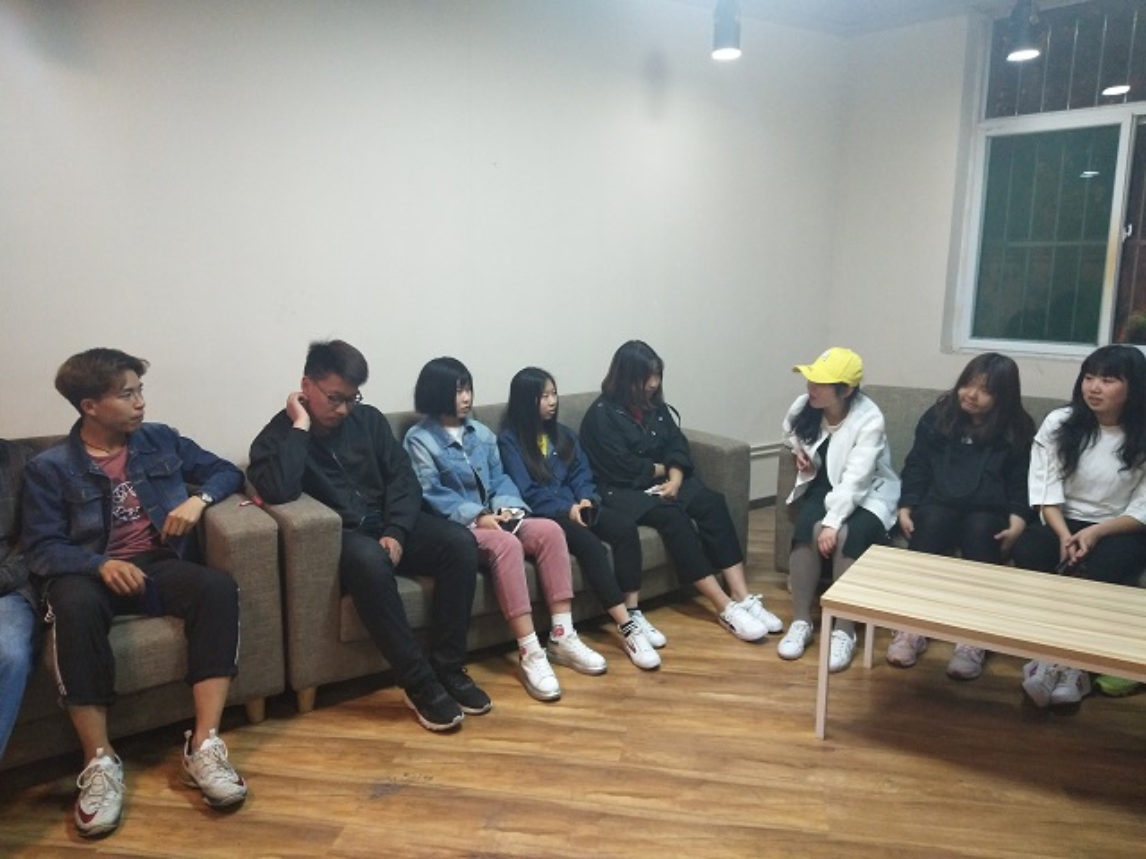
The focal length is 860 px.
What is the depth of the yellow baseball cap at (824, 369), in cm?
325.5
